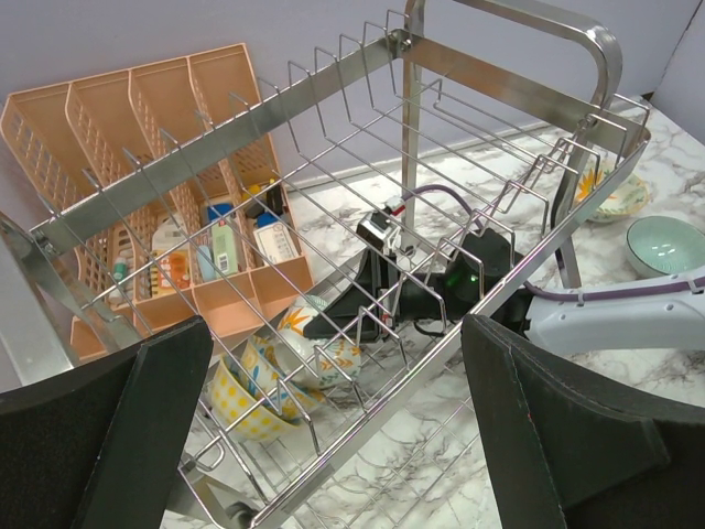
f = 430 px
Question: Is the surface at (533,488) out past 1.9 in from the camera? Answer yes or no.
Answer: Yes

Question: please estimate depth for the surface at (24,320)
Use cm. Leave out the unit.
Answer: 18.8

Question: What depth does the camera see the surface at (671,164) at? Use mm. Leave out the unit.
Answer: 791

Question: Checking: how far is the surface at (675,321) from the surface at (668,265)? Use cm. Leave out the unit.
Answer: 35.7

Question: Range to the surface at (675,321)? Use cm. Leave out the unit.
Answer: 34.4

